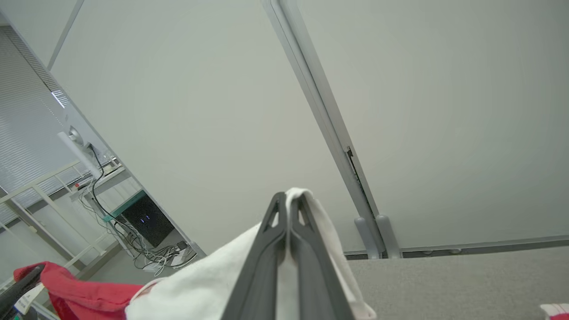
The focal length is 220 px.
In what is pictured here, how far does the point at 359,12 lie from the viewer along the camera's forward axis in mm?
462

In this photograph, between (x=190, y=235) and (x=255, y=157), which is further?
(x=190, y=235)

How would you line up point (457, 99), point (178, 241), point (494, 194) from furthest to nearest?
point (178, 241), point (494, 194), point (457, 99)

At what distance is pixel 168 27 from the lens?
62.5cm

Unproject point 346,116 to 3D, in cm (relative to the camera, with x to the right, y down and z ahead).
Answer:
(16.6, -16.3, 58.4)

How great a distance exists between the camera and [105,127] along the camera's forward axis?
100.4 centimetres

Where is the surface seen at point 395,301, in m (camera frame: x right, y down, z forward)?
(0.175, 0.196, 0.341)

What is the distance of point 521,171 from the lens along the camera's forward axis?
0.487 metres

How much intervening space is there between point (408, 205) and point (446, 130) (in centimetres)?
23.8

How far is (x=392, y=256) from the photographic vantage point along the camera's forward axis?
74.7cm

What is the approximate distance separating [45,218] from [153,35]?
258.8cm

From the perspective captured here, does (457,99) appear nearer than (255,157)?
Yes

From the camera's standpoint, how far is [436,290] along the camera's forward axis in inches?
12.99

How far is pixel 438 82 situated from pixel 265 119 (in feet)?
1.462

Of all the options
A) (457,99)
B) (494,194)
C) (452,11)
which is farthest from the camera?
(494,194)

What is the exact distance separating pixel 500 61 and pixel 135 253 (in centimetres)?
268.4

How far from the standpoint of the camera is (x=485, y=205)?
557 millimetres

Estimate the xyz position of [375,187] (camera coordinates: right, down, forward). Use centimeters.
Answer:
(27.3, 3.1, 65.5)

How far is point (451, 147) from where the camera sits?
1.707ft

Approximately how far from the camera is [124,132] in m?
0.966

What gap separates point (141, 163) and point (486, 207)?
1315mm

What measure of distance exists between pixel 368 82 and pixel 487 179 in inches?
14.88

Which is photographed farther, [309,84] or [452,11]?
[309,84]
